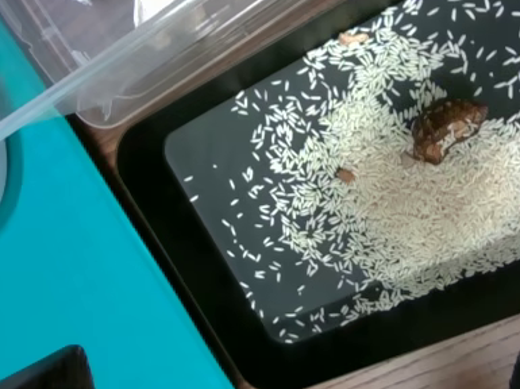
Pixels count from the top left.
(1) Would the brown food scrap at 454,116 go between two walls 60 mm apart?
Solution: yes
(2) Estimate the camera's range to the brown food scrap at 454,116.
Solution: Maybe 227 mm.
